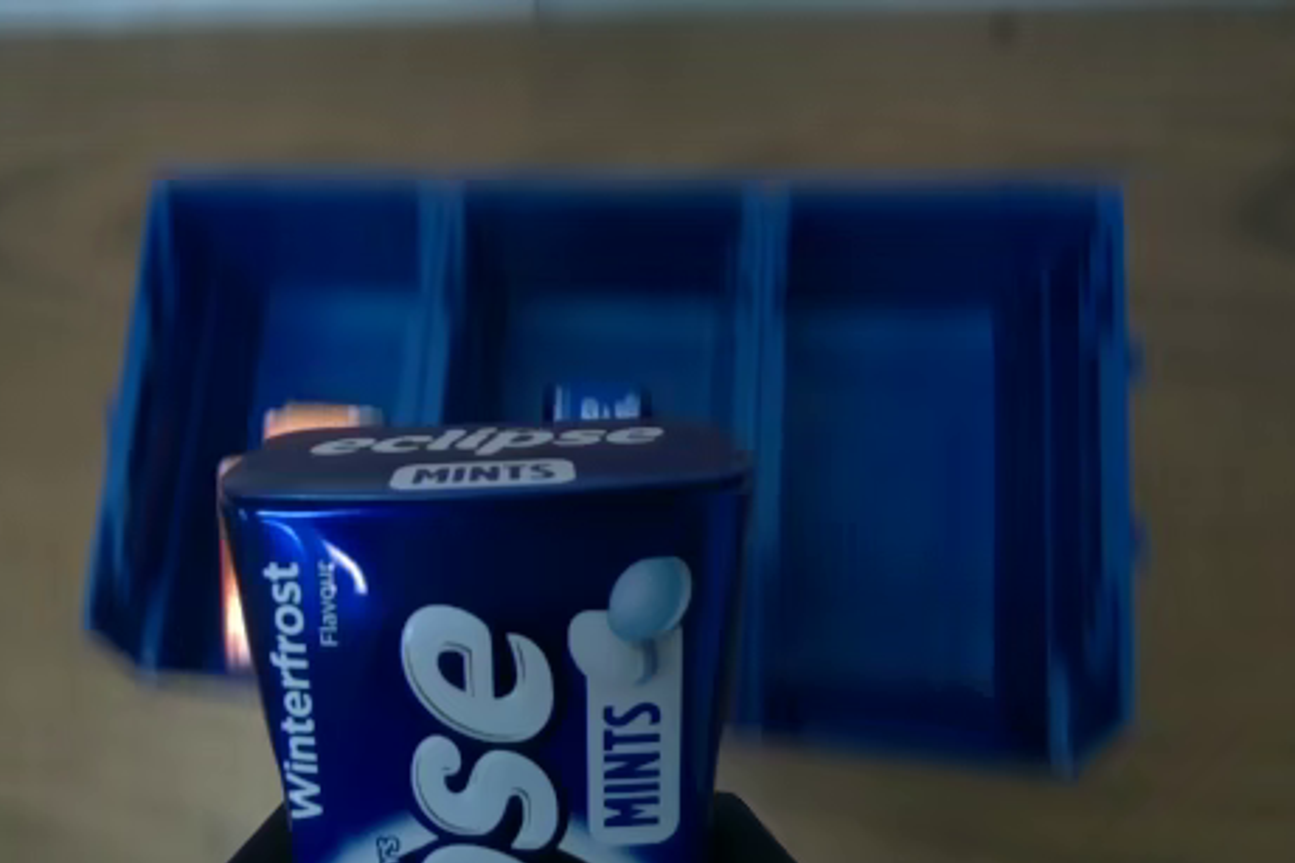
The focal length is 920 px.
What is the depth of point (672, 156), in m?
0.363
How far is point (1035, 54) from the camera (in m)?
0.353
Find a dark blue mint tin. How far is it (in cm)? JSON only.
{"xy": [495, 701], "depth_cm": 6.3}
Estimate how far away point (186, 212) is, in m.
0.291
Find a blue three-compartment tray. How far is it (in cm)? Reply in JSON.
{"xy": [1102, 482], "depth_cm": 24.4}
